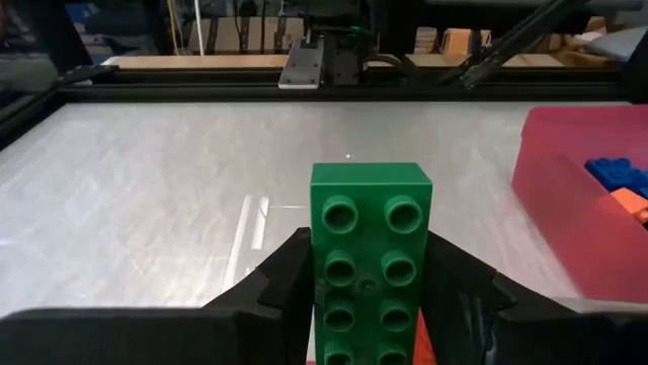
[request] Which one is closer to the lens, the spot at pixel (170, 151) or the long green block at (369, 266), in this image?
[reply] The long green block at (369, 266) is the nearer one.
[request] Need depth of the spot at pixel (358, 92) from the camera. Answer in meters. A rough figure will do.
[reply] About 0.40 m.
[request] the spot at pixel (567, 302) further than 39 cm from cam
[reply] Nope.
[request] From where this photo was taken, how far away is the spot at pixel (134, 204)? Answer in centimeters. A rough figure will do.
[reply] Close to 28 cm.
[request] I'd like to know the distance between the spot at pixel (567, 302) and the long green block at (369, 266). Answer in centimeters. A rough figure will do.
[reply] Close to 18 cm.
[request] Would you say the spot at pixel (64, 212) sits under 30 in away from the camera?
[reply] Yep.
